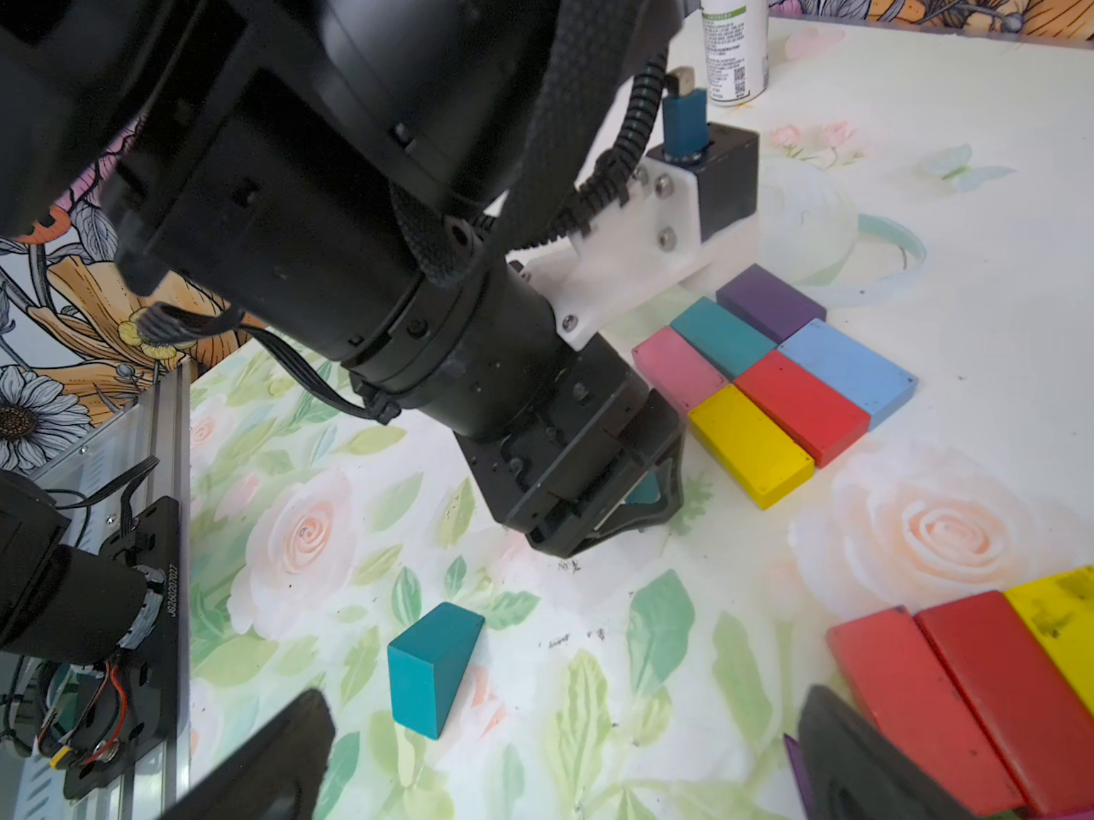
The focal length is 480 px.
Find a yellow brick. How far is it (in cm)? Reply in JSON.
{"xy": [767, 462], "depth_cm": 23.2}
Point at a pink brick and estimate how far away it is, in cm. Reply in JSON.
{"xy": [672, 364], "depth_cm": 28.0}
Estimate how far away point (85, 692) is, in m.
0.307
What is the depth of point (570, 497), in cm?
17.6
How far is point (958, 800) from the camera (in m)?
0.151
